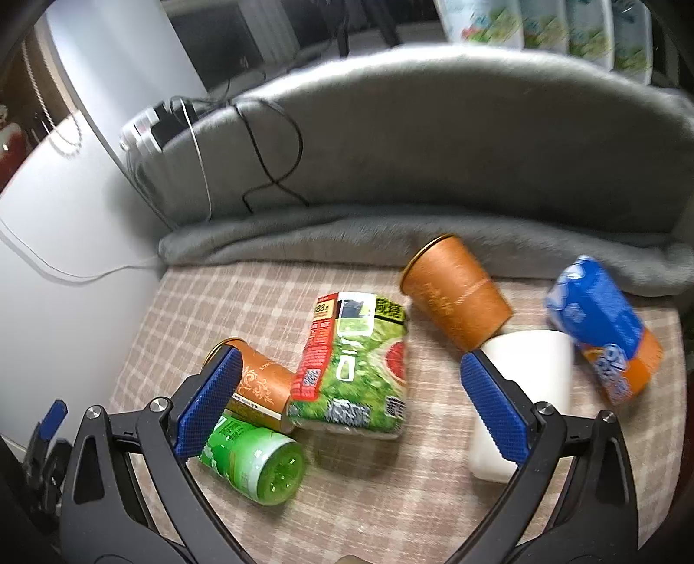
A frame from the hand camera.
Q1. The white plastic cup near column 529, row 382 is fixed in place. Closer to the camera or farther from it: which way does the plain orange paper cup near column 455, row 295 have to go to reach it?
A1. closer

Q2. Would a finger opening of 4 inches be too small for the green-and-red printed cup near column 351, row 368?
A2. no

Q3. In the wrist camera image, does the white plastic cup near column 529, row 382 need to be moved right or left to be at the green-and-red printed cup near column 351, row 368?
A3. left

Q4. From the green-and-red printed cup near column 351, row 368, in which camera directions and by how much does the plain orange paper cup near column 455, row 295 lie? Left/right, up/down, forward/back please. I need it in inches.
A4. 3.0 inches right, 1.6 inches up and 1.2 inches forward

